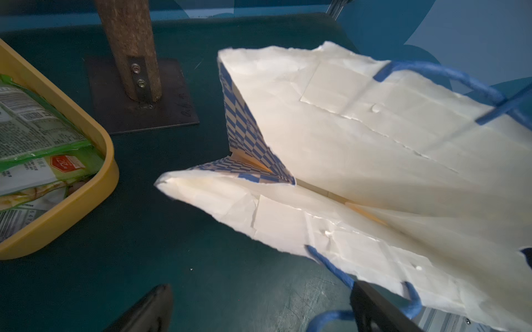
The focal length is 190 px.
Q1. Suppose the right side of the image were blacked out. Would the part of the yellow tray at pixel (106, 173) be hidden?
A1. no

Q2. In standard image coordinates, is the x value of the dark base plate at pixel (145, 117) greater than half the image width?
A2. no

